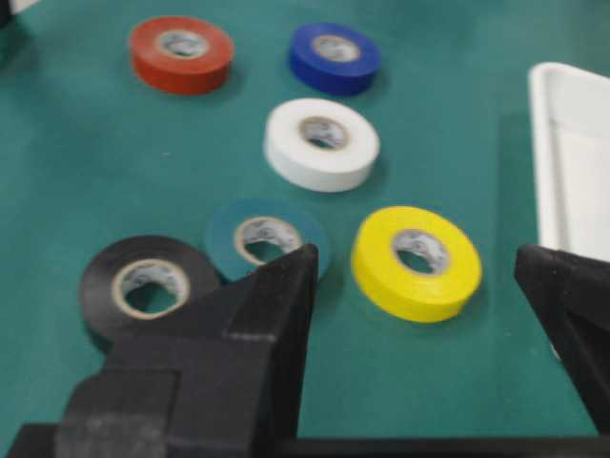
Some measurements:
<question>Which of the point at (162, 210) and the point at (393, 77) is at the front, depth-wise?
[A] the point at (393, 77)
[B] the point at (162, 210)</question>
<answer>B</answer>
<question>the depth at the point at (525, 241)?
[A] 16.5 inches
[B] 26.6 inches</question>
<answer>A</answer>
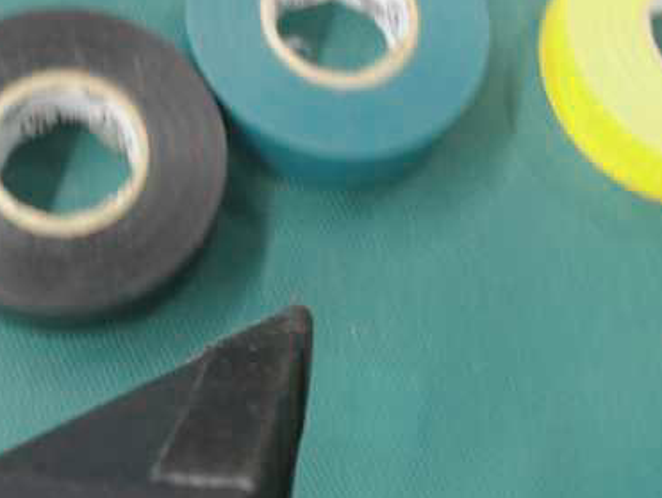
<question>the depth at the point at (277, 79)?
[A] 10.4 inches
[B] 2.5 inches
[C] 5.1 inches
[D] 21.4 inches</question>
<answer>A</answer>
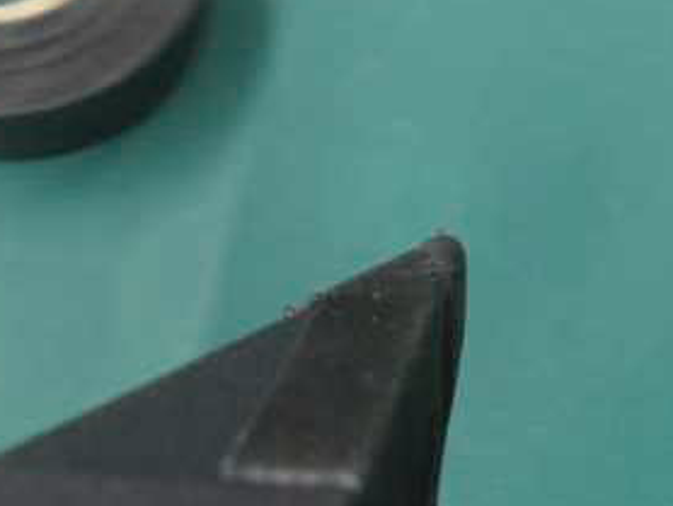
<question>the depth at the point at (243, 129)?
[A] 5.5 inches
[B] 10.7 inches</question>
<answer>B</answer>
